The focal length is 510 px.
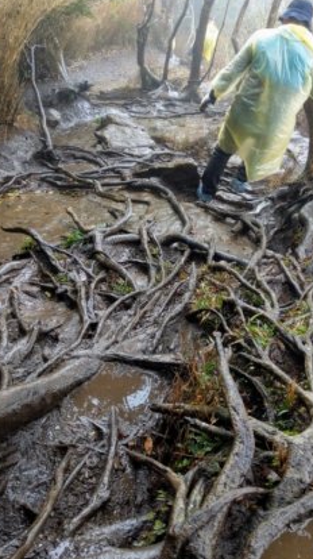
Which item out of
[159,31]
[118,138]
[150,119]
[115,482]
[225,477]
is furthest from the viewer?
[159,31]

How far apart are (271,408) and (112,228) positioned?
271cm

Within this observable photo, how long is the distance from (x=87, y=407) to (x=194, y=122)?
893cm

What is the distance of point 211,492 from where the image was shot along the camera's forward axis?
2119mm

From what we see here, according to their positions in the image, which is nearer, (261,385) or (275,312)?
(261,385)

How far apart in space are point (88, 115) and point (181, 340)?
286 inches

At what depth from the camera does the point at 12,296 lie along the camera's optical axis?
12.3 ft

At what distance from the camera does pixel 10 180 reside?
619cm

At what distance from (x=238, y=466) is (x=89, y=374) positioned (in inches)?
47.6

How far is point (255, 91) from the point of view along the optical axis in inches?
210

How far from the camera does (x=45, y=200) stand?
6.03 metres

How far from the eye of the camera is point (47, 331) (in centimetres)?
349

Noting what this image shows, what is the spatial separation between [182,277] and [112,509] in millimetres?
2428

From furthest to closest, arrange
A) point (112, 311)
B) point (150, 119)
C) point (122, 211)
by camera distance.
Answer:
1. point (150, 119)
2. point (122, 211)
3. point (112, 311)

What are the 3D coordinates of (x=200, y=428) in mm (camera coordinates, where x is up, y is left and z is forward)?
(-786, -232, 2670)

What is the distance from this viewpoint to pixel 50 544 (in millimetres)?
2170

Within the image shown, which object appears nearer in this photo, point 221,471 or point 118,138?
point 221,471

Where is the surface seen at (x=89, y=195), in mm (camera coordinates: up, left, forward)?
(1049, 830, 6337)

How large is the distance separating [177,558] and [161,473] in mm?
560

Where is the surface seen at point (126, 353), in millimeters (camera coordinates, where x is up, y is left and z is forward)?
(-484, 200, 3347)

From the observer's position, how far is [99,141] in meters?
8.32

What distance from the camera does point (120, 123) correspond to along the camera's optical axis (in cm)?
893

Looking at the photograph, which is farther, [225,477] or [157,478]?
[157,478]
